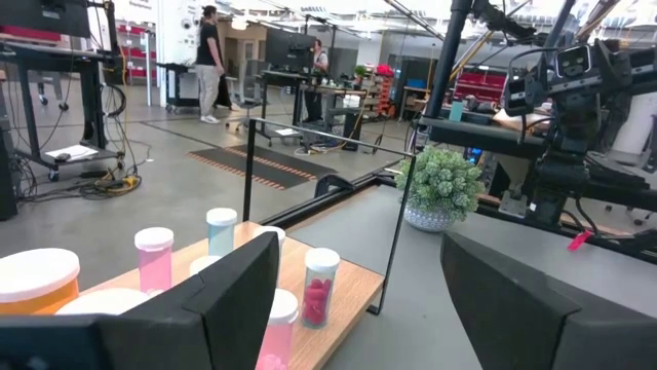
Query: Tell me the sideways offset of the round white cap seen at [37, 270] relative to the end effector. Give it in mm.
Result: left: 196
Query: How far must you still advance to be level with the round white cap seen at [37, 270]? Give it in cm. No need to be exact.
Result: 8
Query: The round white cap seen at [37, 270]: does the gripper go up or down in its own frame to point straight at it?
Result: down
